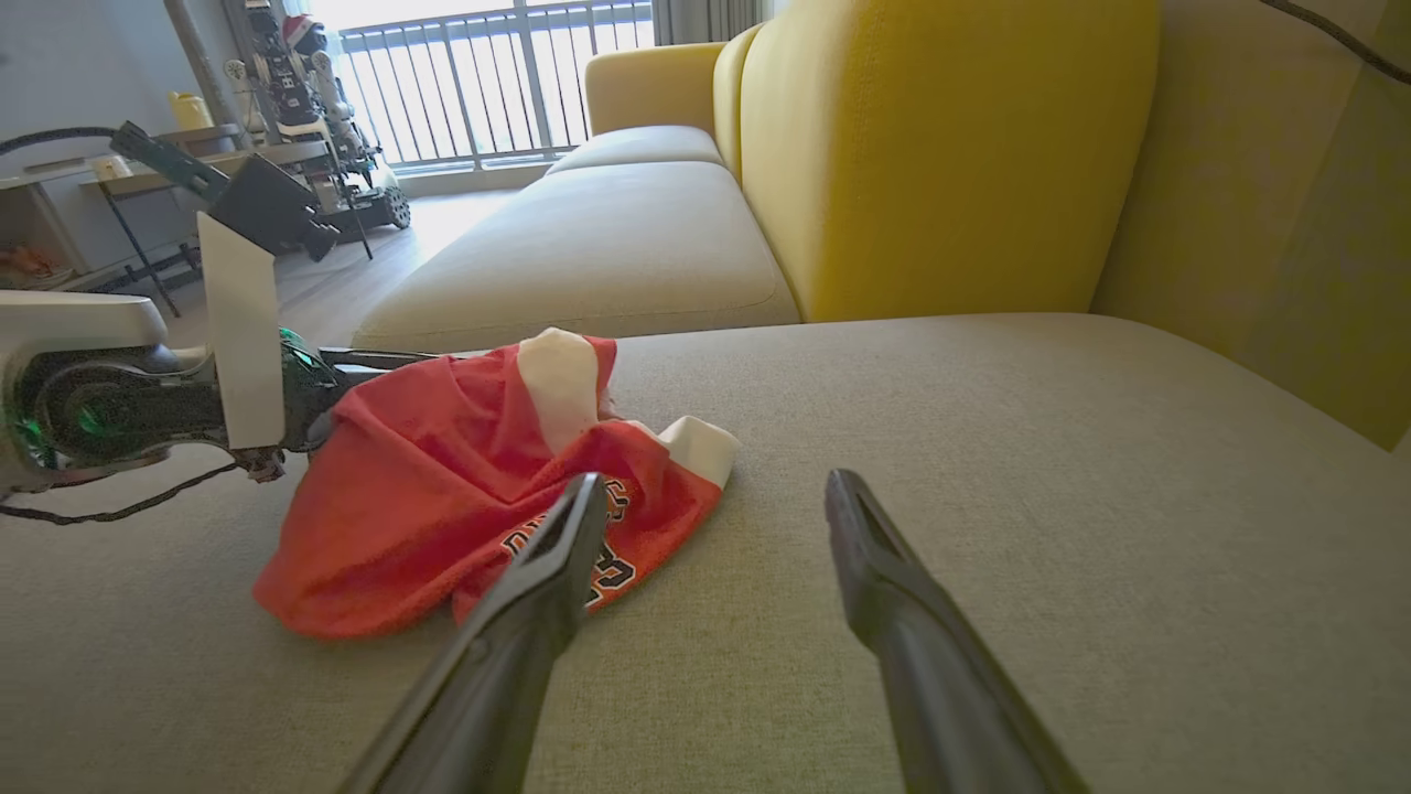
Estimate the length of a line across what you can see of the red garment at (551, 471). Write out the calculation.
Physical size ≈ 19.3 cm
Opposite edges: (293, 501), (734, 451)
Size in the image = √((734 - 293)² + (501 - 451)²) = 444 px
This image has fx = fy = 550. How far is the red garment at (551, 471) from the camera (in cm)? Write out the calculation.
Distance = focal length × physical size / size in the image = 550 × 19.3 / 444 = 23.9 cm
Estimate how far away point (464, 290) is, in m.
0.682
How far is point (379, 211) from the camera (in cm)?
276.0
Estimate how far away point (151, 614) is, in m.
0.235
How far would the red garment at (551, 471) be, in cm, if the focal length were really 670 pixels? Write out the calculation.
Distance = focal length × physical size / size in the image = 670 × 19.3 / 444 = 29.1 cm
